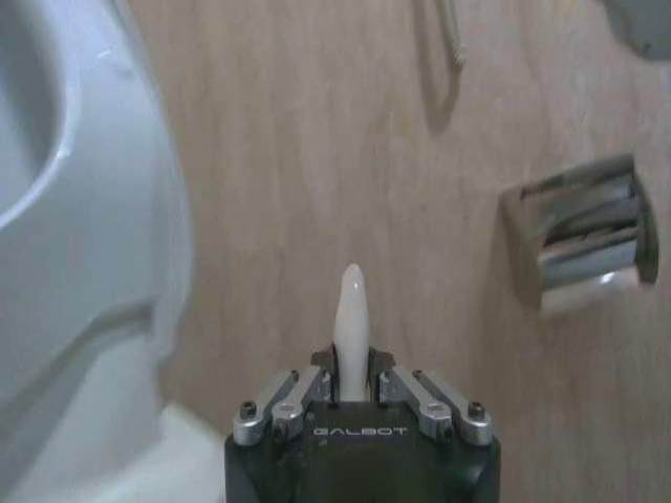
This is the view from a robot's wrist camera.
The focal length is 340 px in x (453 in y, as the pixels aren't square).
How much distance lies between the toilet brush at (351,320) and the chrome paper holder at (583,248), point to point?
14.9 inches.
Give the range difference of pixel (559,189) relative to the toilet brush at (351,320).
9.2 inches.
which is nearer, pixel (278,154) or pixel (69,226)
Pixel (69,226).
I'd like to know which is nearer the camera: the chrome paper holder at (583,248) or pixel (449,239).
The chrome paper holder at (583,248).
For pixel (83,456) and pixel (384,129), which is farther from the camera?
Pixel (384,129).
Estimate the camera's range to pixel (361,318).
7.4 inches.
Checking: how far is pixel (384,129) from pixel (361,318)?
15.8 inches.
